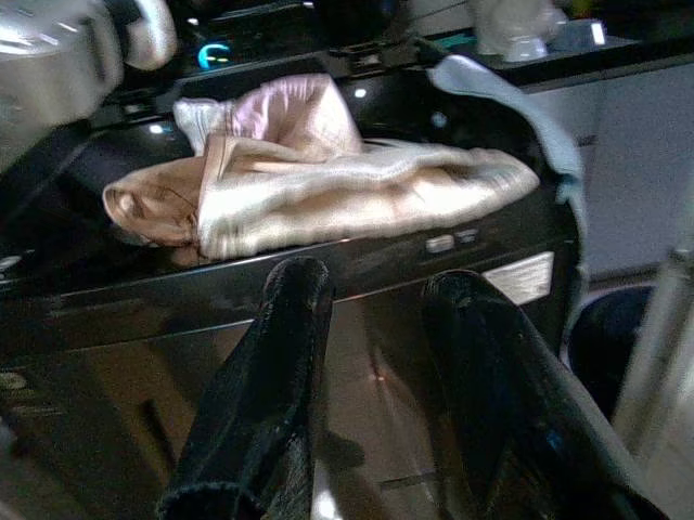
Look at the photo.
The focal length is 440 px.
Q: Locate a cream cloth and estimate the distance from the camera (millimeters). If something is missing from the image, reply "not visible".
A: (324, 191), 310 millimetres
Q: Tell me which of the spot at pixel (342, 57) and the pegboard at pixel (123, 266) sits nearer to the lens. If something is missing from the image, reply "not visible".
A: not visible
